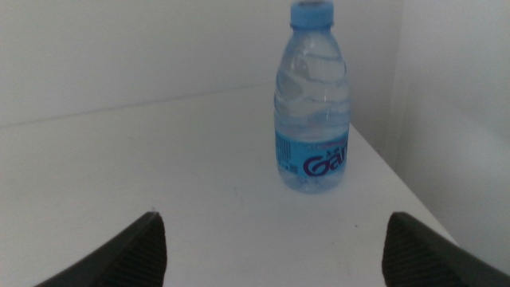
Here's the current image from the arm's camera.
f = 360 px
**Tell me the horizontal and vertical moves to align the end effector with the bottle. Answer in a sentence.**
In its own frame, the gripper should go toward the bottle by 3.9 cm to the right and 0.8 cm up.

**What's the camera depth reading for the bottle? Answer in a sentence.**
The z-distance from the camera to the bottle is 27.7 cm.

